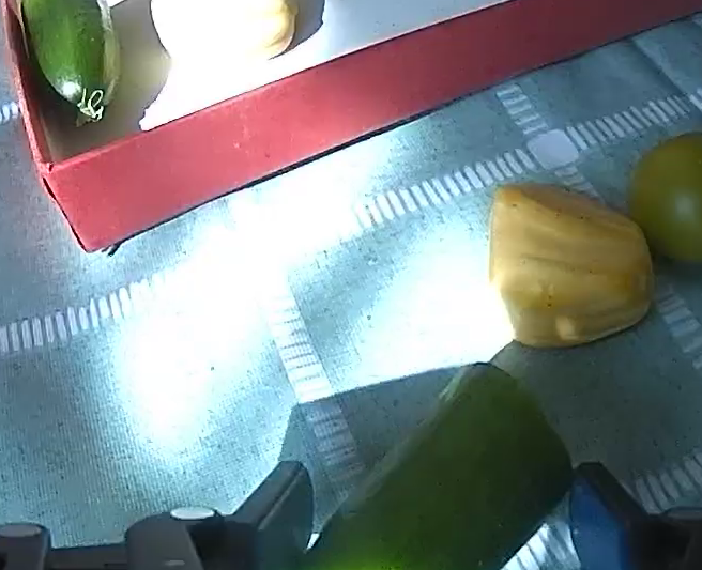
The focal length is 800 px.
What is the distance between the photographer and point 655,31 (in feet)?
0.85

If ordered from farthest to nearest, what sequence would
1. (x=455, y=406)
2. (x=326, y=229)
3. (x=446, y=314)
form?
1. (x=326, y=229)
2. (x=446, y=314)
3. (x=455, y=406)

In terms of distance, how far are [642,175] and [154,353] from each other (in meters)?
0.13

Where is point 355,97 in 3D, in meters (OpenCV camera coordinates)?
(0.001, -0.053, 0.222)

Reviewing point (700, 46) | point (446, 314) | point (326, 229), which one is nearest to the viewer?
point (446, 314)

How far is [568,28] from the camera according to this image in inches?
9.36

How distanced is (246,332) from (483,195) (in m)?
0.08

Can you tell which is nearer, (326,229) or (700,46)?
(326,229)

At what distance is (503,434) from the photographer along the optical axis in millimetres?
142

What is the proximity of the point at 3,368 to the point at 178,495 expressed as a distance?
6.5cm

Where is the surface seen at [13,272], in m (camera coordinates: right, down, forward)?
(-0.101, -0.004, 0.222)

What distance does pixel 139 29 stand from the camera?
287mm

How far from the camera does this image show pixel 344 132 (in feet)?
0.76

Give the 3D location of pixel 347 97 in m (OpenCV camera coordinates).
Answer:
(-0.002, -0.053, 0.221)

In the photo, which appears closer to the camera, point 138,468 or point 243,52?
point 138,468

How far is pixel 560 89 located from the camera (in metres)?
0.24

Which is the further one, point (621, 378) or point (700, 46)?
point (700, 46)

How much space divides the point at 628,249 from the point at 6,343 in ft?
0.54

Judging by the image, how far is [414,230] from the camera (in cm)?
21.8

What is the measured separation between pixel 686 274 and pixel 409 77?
96 mm

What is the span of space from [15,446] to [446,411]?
110mm

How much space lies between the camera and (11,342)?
0.675ft

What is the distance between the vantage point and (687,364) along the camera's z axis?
181mm
